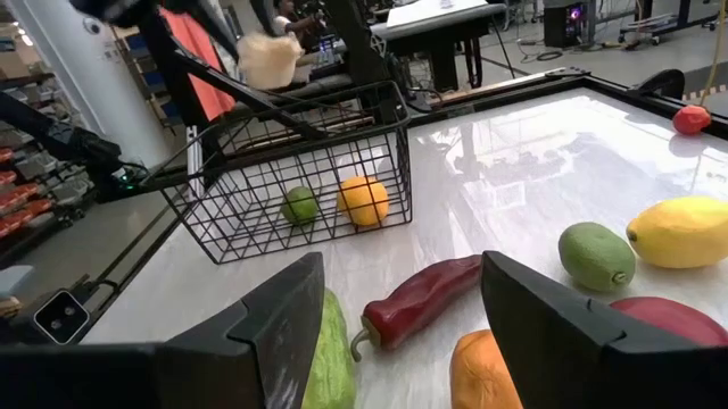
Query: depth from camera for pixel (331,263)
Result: Roughly 38.8 cm from the viewpoint.
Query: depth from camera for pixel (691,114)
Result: Roughly 42.4 cm from the viewpoint.
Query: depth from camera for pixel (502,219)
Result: Roughly 38.0 cm from the viewpoint.
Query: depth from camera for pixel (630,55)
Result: Roughly 339.2 cm from the viewpoint.
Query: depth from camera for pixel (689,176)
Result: Roughly 36.4 cm from the viewpoint.
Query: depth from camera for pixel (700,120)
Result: Roughly 41.9 cm from the viewpoint.
